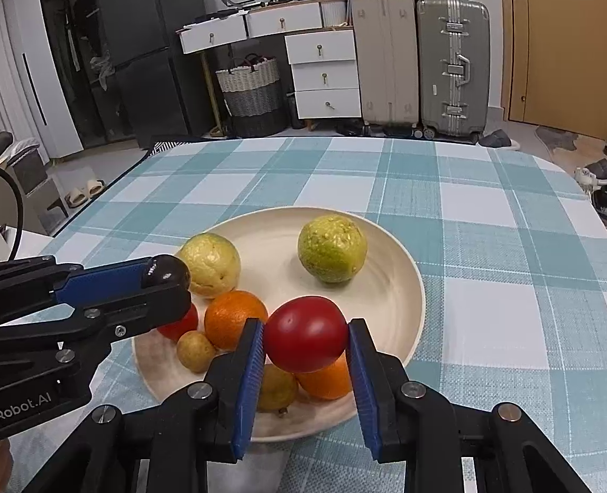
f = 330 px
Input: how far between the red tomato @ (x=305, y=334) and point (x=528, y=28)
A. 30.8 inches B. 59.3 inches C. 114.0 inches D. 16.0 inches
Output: C. 114.0 inches
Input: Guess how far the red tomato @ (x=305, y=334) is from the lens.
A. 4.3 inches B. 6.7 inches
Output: A. 4.3 inches
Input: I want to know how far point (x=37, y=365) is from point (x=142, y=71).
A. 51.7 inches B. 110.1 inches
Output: B. 110.1 inches
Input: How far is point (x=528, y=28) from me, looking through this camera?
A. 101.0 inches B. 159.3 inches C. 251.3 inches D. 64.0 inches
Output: D. 64.0 inches
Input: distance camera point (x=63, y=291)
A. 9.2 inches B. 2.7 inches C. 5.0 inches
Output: C. 5.0 inches
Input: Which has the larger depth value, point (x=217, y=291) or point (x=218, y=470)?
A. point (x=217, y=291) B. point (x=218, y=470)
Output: A. point (x=217, y=291)
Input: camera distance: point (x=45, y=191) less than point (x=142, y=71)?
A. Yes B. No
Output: A. Yes
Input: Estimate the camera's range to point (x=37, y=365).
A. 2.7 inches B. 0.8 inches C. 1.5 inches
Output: A. 2.7 inches
